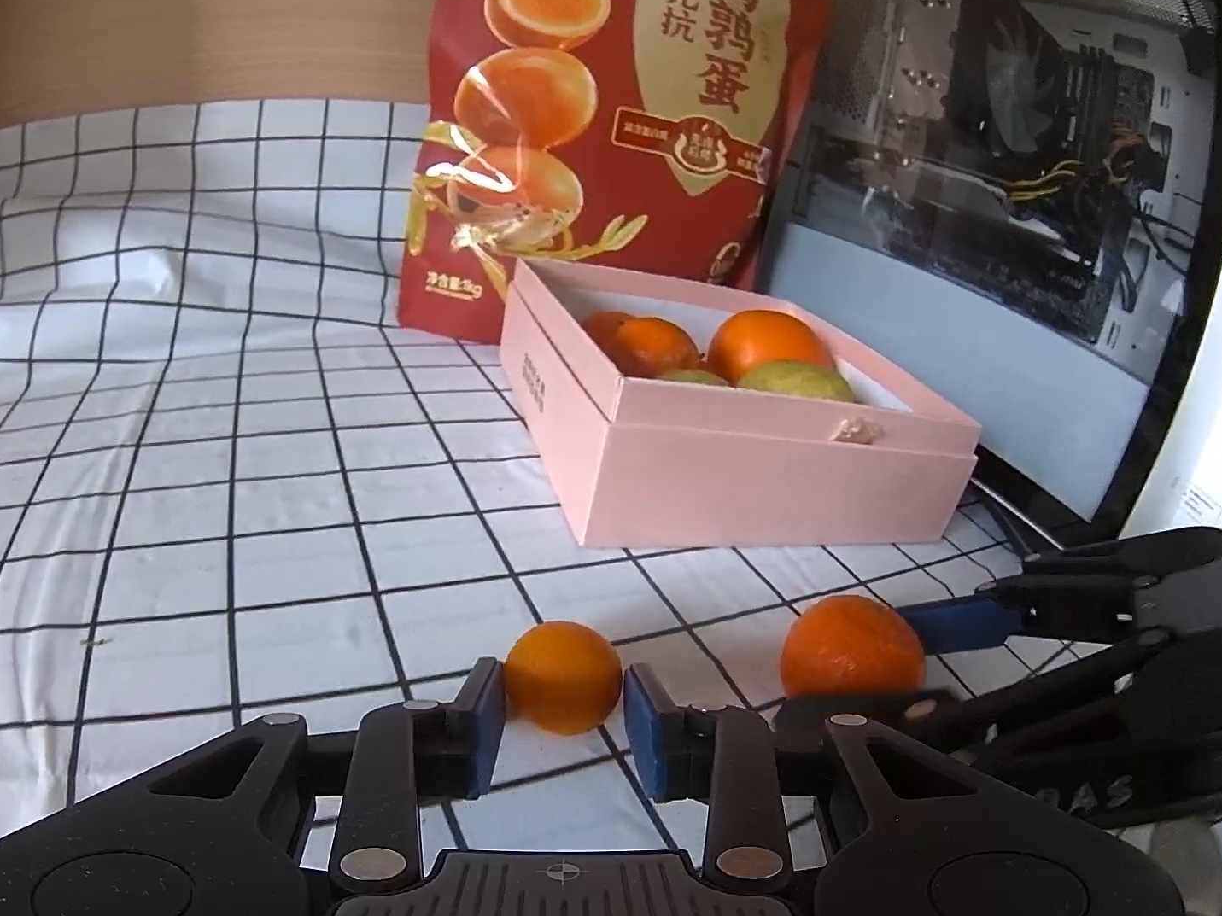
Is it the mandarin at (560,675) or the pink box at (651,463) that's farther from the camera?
Probably the pink box.
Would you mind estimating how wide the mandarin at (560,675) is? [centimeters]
2.8 centimeters or so.
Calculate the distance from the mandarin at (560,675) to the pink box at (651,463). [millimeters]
102 millimeters or so.
